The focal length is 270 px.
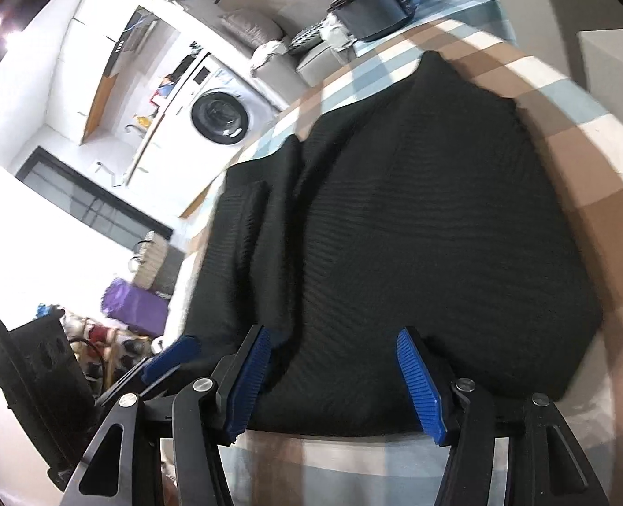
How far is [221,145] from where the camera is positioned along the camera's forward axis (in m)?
2.33

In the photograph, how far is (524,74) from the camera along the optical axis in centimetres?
15.7

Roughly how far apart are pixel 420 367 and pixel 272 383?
13.7cm

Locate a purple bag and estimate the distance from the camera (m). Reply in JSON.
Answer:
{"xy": [134, 305], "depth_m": 1.565}

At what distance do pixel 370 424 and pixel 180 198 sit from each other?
3.46m

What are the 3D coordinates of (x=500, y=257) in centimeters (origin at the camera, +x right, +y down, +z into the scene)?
(10.1, 0.1, 11.9)

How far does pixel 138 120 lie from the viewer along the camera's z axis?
96.92 inches

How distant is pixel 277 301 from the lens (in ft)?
0.72

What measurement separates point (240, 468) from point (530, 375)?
9.08 inches

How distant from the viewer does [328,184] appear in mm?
266

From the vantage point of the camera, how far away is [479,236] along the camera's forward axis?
13.2 cm

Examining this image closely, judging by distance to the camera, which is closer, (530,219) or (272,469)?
(530,219)

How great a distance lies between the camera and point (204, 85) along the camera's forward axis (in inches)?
70.05

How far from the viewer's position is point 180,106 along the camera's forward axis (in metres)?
1.95

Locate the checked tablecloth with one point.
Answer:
(603, 208)

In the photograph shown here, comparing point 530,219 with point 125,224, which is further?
point 125,224

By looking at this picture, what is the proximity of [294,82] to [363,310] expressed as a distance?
6.110 ft

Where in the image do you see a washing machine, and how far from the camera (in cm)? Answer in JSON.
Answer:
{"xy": [220, 116], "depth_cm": 206.5}

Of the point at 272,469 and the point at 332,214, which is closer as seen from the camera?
the point at 272,469

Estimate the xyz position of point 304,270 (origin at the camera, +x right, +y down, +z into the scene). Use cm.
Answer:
(-0.6, 1.5, 22.8)

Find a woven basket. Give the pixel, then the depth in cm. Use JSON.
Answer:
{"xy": [152, 257], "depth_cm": 161.0}
